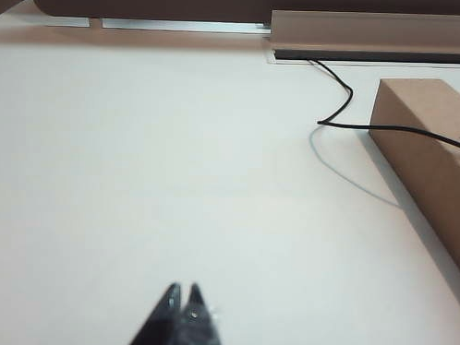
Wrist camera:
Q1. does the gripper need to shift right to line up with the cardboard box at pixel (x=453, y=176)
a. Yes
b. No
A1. a

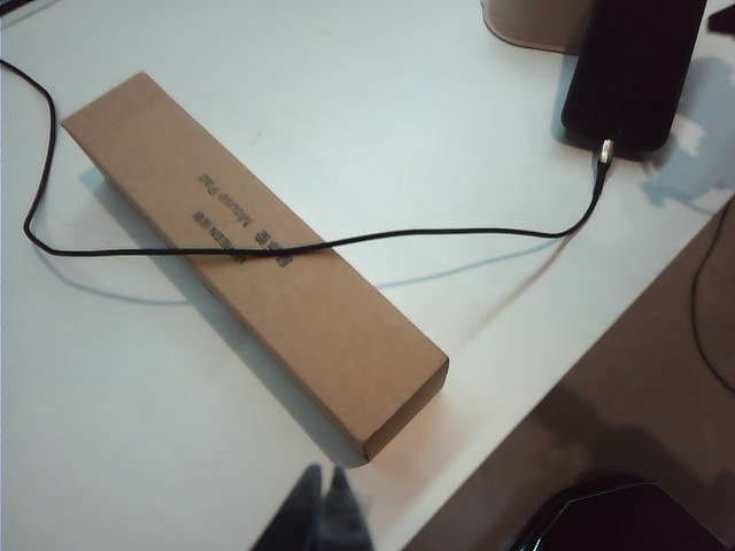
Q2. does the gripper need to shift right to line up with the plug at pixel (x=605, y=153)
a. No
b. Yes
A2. b

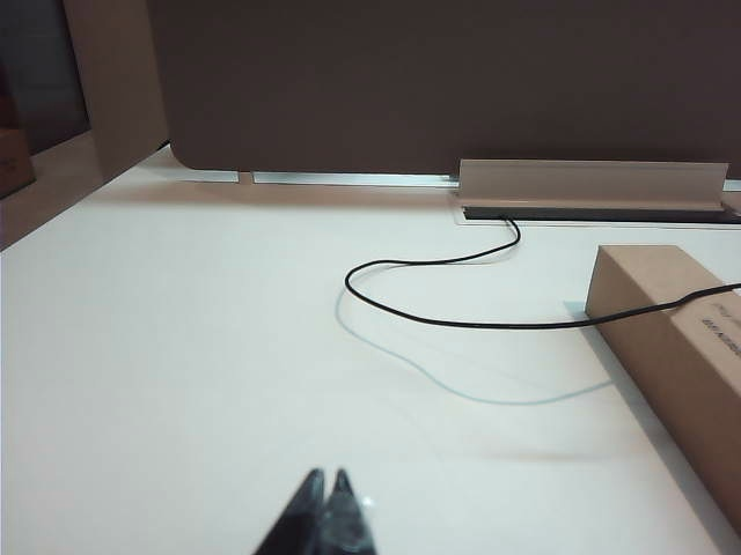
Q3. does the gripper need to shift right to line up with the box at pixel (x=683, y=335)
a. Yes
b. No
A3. a

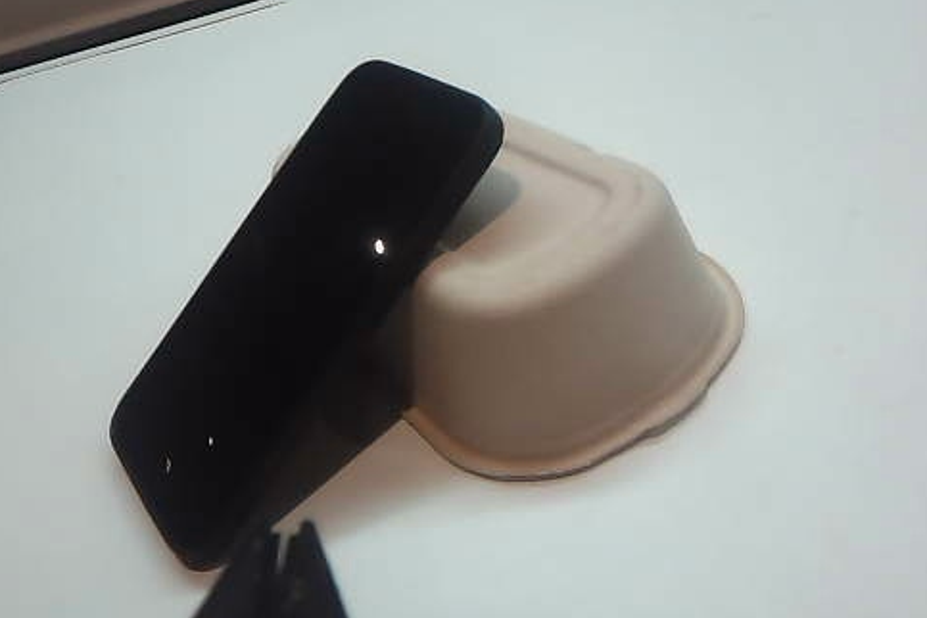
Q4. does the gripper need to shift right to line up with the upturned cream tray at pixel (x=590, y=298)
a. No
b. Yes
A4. b

